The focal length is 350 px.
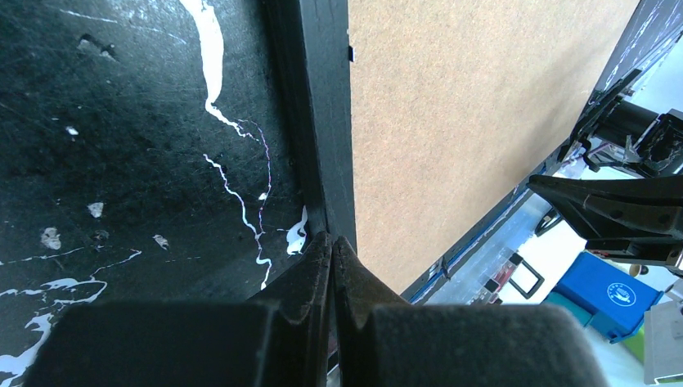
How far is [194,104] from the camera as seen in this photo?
91mm

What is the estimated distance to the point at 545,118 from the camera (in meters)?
0.311

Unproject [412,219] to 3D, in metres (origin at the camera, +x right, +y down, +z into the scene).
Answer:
(0.044, 0.016, 0.221)

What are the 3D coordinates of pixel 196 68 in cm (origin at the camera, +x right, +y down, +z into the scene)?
(-3.6, -3.1, 8.6)

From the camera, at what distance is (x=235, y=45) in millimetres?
90

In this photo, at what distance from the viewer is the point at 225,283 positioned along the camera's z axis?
0.144 meters

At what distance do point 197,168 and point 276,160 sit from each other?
0.095 feet

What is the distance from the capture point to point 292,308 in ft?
0.241

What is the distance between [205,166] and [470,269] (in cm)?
53.4

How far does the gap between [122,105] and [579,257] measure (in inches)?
116.40

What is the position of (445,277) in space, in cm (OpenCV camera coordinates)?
(12.8, 10.4, 43.5)

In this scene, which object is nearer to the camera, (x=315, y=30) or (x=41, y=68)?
(x=41, y=68)

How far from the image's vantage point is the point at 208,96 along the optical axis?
0.093 metres

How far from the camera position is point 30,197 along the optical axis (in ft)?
0.252

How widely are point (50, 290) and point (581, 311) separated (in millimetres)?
2921

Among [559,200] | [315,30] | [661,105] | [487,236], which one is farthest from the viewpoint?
[661,105]

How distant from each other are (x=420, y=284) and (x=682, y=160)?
39.9cm

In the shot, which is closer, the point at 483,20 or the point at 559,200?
the point at 483,20

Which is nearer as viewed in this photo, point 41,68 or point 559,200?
point 41,68

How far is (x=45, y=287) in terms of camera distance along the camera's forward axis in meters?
0.091

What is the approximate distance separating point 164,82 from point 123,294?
0.231 ft

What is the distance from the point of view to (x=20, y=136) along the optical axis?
0.070 meters

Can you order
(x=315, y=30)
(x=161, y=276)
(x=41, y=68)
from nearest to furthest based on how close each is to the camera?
(x=41, y=68), (x=315, y=30), (x=161, y=276)
